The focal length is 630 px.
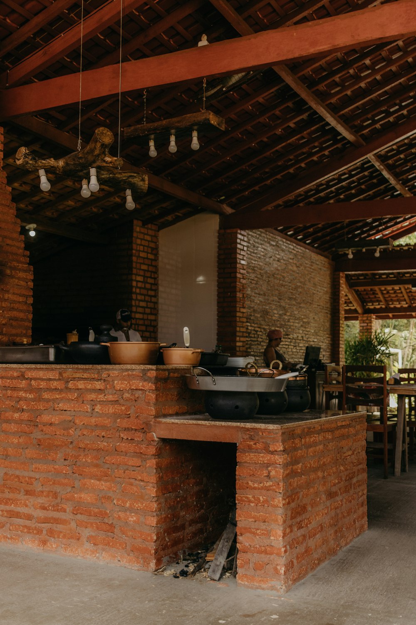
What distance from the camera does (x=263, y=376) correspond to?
368 cm

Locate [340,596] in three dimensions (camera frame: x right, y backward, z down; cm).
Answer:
(64, -303, 136)

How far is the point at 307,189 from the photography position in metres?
10.4

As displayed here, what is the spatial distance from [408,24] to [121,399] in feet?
9.98

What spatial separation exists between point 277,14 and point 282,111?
5.39ft

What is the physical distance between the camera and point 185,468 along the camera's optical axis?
3625 millimetres

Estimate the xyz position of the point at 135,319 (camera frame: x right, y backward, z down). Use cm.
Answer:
(-96, -837, 9)

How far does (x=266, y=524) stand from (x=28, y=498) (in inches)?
59.6

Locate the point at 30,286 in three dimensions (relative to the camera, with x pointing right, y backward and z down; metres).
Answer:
(-1.52, -5.42, -0.22)

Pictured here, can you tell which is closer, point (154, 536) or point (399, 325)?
point (154, 536)

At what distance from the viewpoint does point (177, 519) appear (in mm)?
3533

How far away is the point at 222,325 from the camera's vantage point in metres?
9.35

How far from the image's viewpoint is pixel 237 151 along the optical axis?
26.4 ft

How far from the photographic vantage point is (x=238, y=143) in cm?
810

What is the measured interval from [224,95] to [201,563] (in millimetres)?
4927

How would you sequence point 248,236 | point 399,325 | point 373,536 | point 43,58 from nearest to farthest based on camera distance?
point 373,536
point 43,58
point 248,236
point 399,325

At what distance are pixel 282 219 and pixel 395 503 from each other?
492 cm

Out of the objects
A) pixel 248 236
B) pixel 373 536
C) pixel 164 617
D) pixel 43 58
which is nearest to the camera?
pixel 164 617

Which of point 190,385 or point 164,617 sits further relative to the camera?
point 190,385

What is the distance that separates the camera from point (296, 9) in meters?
6.24

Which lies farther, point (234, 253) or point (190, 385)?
point (234, 253)

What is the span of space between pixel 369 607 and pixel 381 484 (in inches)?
127

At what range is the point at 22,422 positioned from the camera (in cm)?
384
